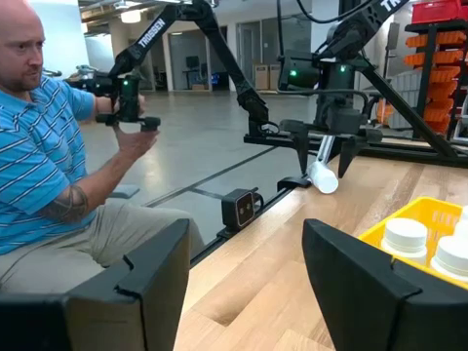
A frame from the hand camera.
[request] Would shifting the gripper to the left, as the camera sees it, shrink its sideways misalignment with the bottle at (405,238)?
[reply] no
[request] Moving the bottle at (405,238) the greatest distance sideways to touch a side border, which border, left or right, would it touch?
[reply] left
